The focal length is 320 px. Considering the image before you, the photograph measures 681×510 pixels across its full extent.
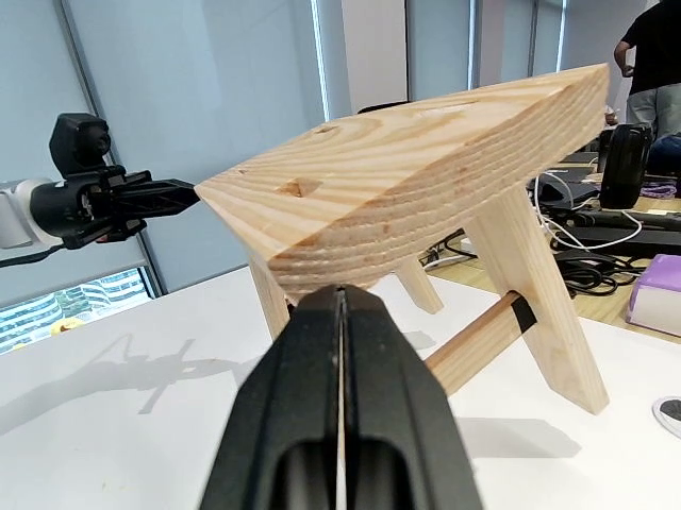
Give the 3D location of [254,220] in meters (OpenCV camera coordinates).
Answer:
(-0.033, -0.020, 0.126)

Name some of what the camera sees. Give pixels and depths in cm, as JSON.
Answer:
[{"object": "crossbar", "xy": [477, 341], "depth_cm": 17.5}]

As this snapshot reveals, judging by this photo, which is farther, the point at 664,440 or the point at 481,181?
the point at 664,440

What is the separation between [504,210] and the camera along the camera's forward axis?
0.521ft

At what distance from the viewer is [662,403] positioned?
11.70 inches

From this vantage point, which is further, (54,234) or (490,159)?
(54,234)

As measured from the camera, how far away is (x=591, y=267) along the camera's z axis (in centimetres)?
52.7

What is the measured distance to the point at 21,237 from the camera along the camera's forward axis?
11.18 inches

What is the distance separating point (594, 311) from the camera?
1.516 feet

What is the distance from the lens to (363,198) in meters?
0.10

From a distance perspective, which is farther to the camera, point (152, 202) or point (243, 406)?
point (152, 202)

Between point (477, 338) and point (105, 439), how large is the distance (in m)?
0.39

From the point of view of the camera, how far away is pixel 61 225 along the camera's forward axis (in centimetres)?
27.6

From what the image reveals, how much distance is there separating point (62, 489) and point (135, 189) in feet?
0.93

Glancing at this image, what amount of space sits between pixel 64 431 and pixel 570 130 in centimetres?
51.9

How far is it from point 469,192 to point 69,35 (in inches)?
67.78

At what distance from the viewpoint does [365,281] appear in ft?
0.35

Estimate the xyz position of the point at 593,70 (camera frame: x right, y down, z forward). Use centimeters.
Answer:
(10.7, -8.5, 13.5)
